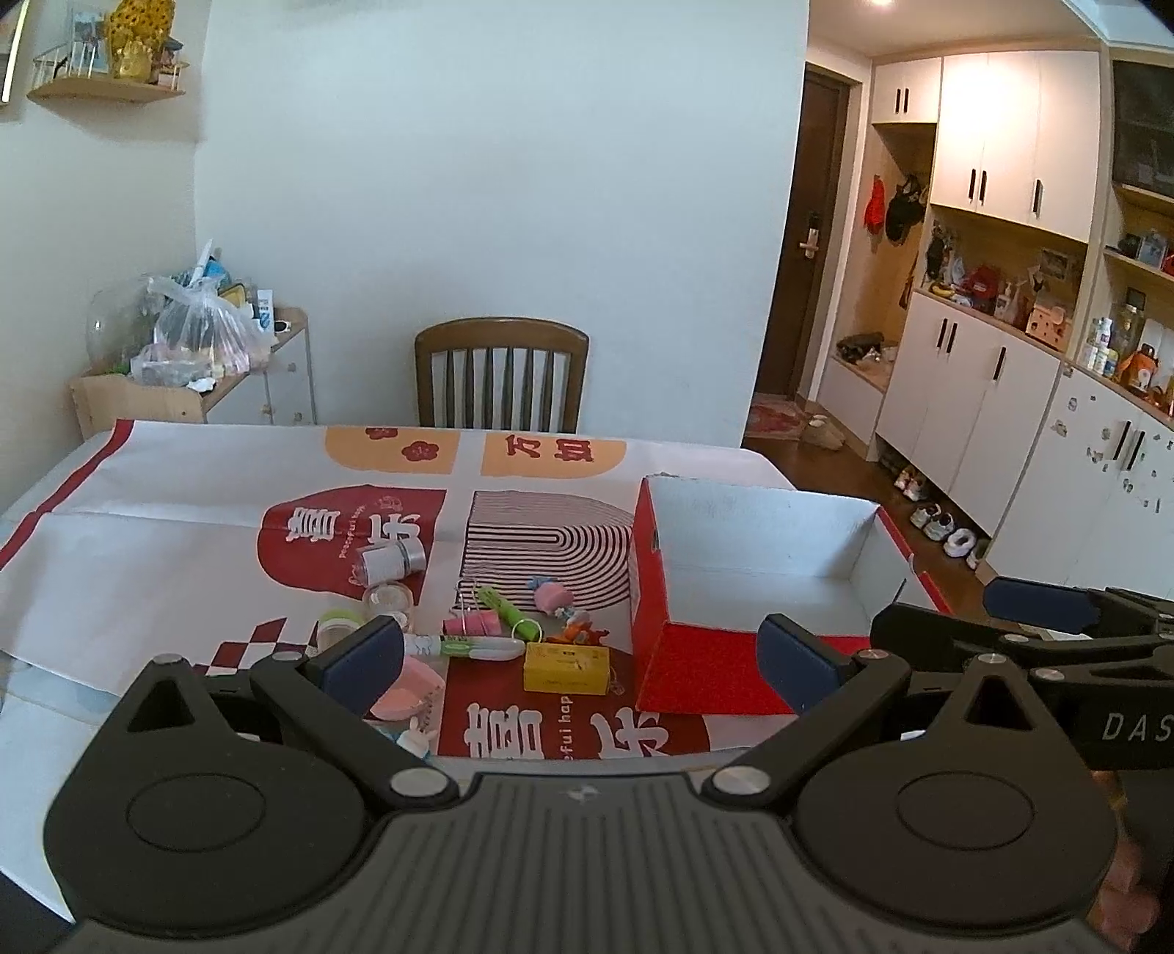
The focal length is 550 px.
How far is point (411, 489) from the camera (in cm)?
69.9
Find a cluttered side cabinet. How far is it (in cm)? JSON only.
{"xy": [199, 346], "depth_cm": 87.7}
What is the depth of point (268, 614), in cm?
46.9
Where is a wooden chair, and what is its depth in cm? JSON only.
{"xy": [501, 375], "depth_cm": 146.8}
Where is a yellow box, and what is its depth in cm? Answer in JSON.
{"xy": [566, 668], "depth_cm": 43.4}
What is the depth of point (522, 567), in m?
0.587
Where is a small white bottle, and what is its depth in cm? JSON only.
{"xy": [391, 560], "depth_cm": 52.3}
